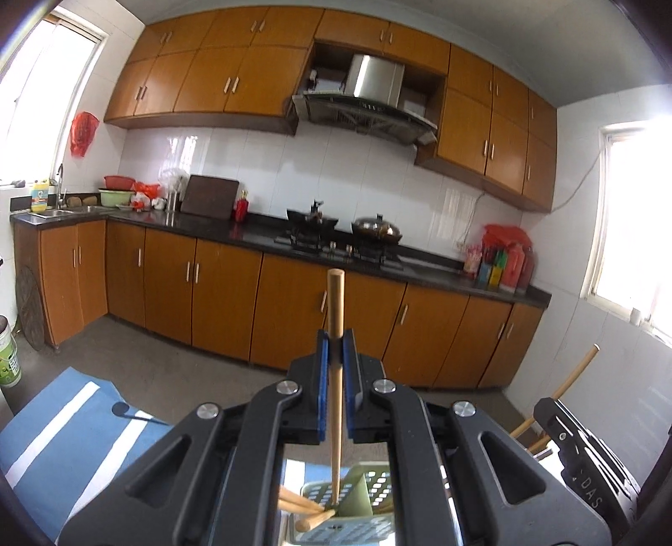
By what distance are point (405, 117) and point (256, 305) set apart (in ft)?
4.300

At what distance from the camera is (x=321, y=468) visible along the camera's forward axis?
315 millimetres

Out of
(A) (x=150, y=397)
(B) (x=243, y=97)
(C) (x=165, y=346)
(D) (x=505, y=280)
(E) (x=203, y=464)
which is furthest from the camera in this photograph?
(D) (x=505, y=280)

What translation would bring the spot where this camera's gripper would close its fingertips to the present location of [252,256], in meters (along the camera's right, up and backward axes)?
(-0.411, 0.120, -1.105)

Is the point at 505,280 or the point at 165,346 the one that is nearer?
the point at 165,346

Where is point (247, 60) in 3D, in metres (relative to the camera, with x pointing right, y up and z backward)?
(-0.551, 1.337, -1.132)

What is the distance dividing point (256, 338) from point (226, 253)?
19.38 inches

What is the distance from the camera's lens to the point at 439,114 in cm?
129.1

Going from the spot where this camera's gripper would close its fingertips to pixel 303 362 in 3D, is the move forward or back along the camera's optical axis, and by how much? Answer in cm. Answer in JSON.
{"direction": "back", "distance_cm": 3.4}

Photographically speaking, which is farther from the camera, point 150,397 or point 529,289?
point 529,289

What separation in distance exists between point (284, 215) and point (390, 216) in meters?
0.749

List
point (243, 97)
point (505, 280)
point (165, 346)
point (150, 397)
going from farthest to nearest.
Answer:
point (505, 280), point (165, 346), point (243, 97), point (150, 397)

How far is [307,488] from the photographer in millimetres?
196

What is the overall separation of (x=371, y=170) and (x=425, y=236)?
0.627 meters

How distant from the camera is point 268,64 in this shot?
1.149 metres

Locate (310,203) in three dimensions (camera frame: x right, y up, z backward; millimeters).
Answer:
(-169, 488, -1737)

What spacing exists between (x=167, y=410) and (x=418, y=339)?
54.09 inches

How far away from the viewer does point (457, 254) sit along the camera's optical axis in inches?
73.13

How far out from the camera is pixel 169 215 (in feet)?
4.700

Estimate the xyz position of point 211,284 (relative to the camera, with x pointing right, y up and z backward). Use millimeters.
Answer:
(-654, -56, -1262)

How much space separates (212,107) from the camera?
120.6 cm

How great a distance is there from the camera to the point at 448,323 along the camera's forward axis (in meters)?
1.370

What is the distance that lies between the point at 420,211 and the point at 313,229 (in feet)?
2.797

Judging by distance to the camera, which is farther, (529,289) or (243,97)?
(529,289)

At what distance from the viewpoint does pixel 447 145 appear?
1.320 meters

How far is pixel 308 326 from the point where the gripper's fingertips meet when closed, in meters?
1.246

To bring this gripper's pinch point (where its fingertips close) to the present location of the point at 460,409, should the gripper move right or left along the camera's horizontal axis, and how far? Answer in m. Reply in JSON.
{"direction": "right", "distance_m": 0.039}
